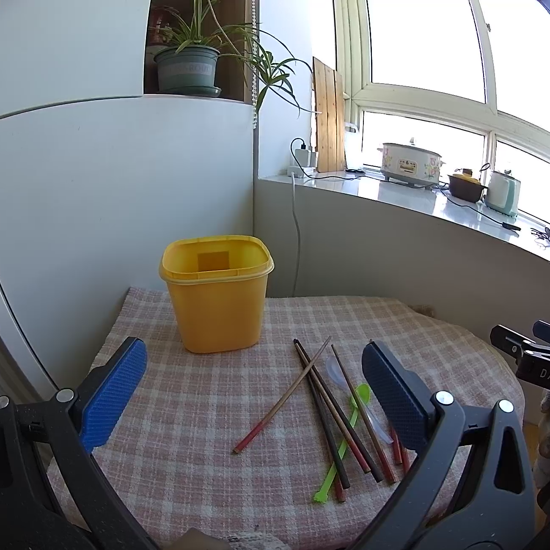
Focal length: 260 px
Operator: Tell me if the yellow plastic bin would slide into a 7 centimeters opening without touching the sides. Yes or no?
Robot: No
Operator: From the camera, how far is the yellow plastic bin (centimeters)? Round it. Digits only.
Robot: 31
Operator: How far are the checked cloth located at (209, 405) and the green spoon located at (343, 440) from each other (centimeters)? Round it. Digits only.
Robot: 17
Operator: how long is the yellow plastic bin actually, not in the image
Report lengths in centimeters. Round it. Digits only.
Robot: 17
